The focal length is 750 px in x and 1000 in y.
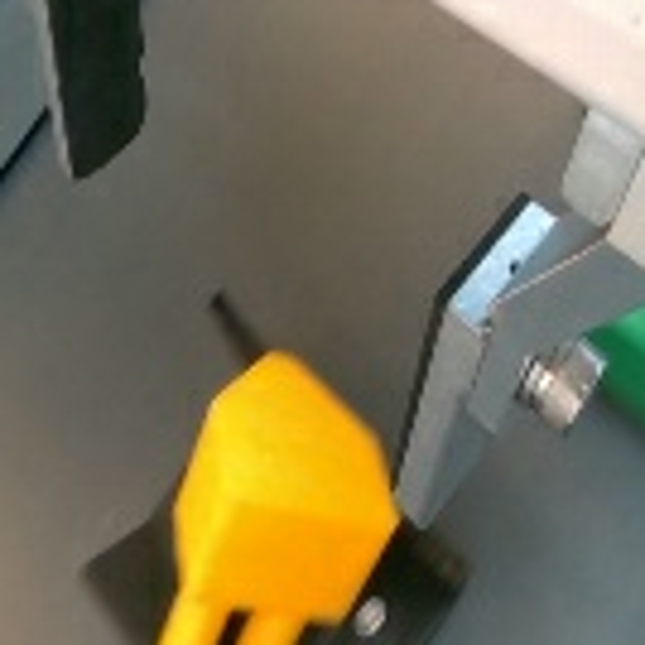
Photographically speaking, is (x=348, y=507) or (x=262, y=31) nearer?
(x=348, y=507)

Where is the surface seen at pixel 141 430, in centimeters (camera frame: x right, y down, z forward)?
(-8.8, 3.9, 35.8)

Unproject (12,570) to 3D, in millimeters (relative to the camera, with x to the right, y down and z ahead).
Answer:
(-153, 91, 348)

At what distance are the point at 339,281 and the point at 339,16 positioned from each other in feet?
0.356

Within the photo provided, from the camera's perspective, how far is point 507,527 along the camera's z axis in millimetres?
326

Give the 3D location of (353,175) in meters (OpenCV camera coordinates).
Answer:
(0.014, -0.053, 0.377)

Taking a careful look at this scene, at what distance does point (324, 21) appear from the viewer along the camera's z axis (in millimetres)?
402

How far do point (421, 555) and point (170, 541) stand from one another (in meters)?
0.125

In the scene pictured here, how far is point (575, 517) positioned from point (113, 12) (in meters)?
0.250

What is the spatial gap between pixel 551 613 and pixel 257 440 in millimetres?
148

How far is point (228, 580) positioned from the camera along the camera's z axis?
241 mm

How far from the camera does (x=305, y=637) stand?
31.6cm

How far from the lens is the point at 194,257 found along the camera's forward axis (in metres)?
0.378

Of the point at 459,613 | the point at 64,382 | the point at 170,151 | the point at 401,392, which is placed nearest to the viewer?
the point at 459,613

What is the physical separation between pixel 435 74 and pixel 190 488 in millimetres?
210

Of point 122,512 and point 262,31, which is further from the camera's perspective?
point 262,31

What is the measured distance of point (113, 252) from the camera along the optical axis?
0.385m

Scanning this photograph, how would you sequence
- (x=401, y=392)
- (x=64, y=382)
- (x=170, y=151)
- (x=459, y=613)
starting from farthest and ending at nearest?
(x=170, y=151), (x=64, y=382), (x=401, y=392), (x=459, y=613)

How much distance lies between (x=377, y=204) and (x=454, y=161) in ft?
0.125

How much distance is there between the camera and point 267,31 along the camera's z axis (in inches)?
15.96

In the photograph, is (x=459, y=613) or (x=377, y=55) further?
(x=377, y=55)

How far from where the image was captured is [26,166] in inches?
15.99

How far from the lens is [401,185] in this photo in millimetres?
373
